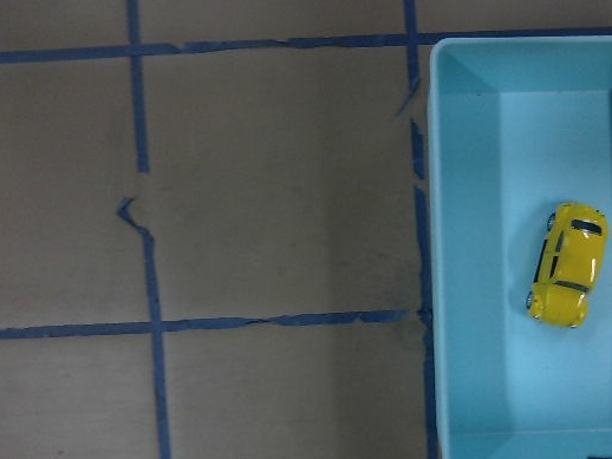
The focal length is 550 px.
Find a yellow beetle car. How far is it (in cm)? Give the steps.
Location: (565, 263)
Opposite edges: (553, 325), (586, 206)
Span in pixels = √((586 − 553)² + (325 − 206)²) = 123 px
Actual span ≈ 10.3 cm
Distance from the camera = focal length × actual span ÷ span in pixels = 550 × 10.3 ÷ 123 = 46.1 cm
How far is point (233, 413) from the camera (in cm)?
48.6
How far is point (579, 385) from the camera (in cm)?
48.2
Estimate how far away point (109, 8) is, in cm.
46.2
